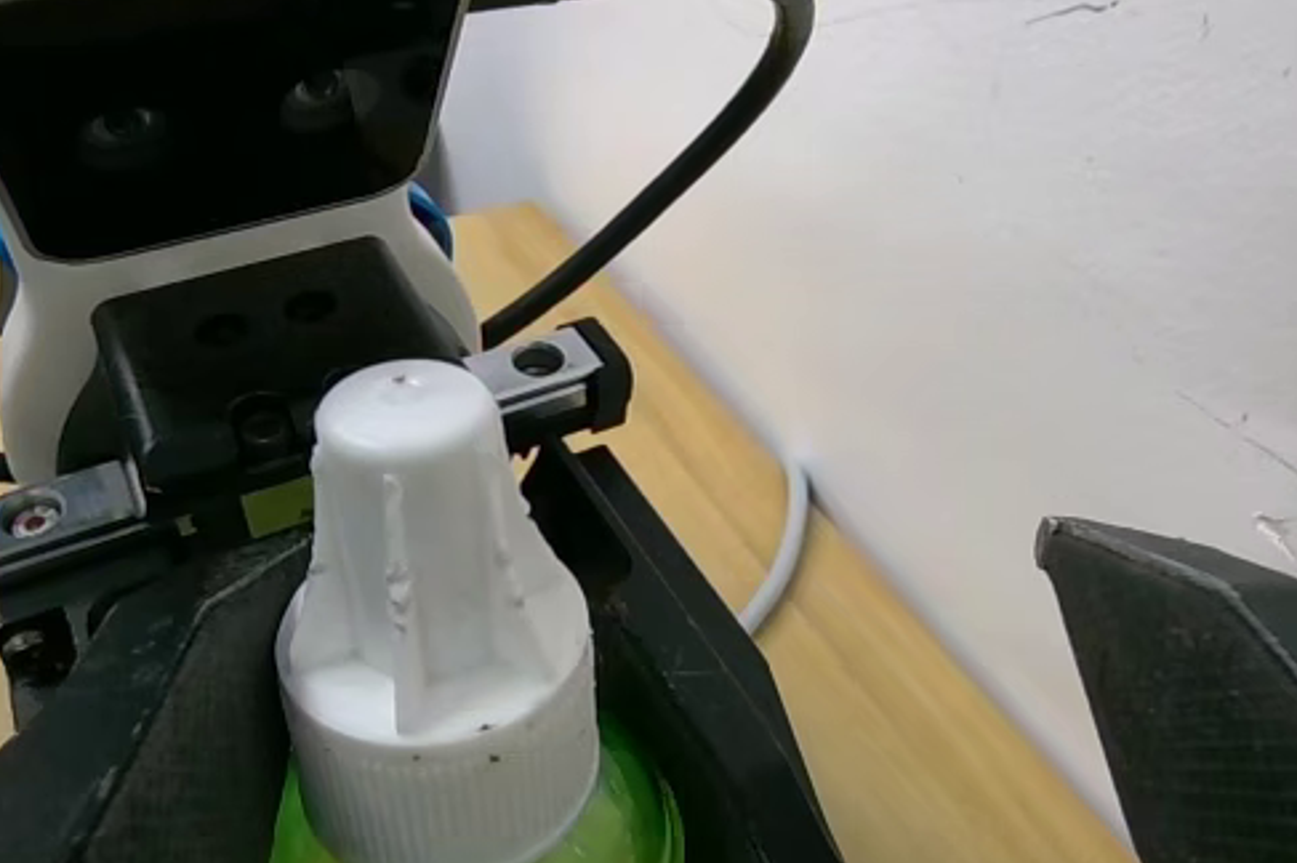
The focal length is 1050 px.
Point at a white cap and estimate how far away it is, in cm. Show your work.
Pixel: (435, 616)
Endpoints: (281, 635), (587, 617)
Size in the image = sqrt((587 - 281)^2 + (635 - 617)^2) = 307 px
True size ≈ 2.6 cm
Distance from the camera = focal length * true size / size in the image = 1050 * 2.6 / 307 = 8.9 cm
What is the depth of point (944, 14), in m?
0.29
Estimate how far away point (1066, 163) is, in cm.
27.2
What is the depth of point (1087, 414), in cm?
29.2
